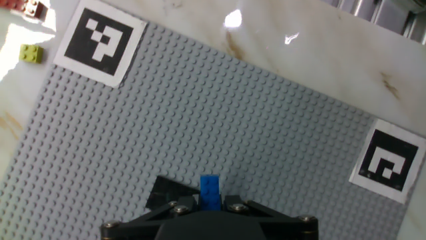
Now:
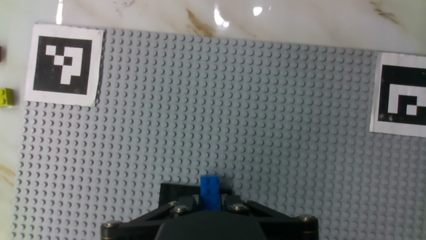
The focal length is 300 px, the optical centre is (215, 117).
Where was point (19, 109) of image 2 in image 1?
[45, 69]
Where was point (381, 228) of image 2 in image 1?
out of view
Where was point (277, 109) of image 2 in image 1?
[278, 139]
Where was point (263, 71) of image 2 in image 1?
[276, 103]
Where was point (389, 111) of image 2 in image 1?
[369, 169]
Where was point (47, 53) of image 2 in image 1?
[88, 26]
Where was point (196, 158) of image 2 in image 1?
[196, 162]
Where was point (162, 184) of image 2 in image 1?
[158, 176]
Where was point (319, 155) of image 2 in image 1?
[301, 189]
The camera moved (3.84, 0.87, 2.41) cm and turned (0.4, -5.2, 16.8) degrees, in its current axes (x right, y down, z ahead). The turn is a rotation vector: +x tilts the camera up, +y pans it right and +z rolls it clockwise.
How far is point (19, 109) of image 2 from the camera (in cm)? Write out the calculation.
Match in image 1: (45, 69)
Lens distortion: small
Corrected for the turn = (45, 69) rotated by (-0.4, 5.2, -16.8) degrees = (73, 118)
Disparity in x = 73 − 19 = 54 px
Pixels from centre = 73 − 215 = -142 px
Depth = (focal length × move right − pixels from centre × move ahead) ÷ disparity = (300 × 3.84 − (-142) × 2.41) ÷ 54 = (1152 − (-342.22)) ÷ 54 = 1494.22 ÷ 54 = 27.7 cm
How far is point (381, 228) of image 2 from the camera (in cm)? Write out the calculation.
Match in image 1: out of view, so can't triangulate
Depth by eye ≈ 26.2 cm
